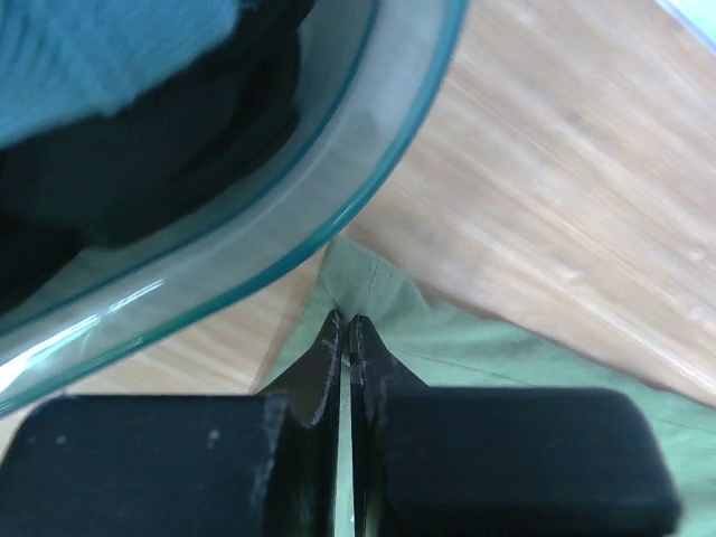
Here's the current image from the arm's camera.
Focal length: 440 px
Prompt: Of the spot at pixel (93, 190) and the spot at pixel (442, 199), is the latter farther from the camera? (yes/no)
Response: Yes

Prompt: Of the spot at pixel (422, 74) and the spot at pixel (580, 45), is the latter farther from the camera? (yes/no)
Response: Yes

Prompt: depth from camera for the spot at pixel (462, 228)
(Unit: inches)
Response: Approximately 6.8 in.

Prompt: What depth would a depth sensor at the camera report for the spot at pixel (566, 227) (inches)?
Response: It's about 7.0 in away.

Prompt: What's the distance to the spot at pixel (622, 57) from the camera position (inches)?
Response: Maybe 6.5 in.

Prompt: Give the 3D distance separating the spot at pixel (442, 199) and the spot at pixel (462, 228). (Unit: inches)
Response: 0.6 in or so.

